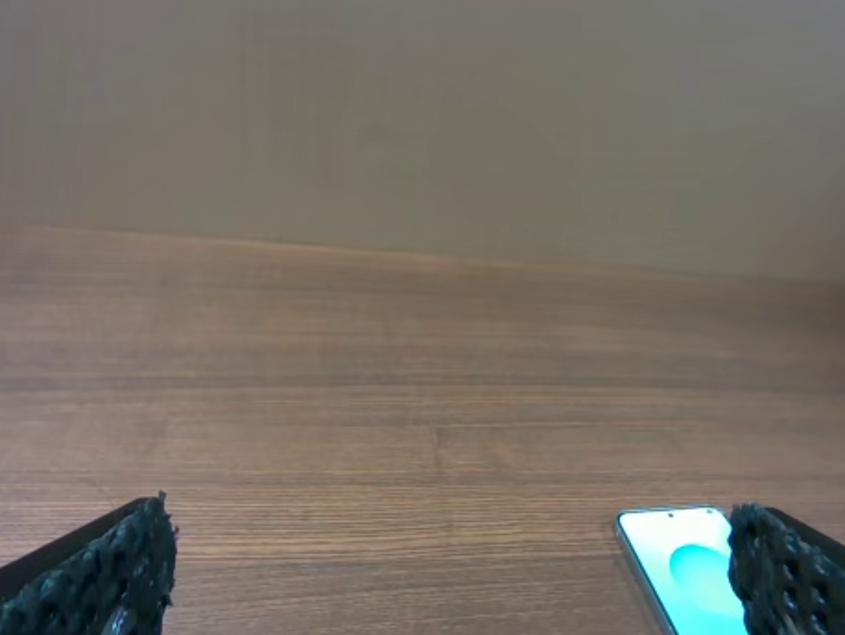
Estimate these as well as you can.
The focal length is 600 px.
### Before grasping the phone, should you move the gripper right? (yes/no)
yes

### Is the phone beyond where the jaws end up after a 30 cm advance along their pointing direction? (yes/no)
no

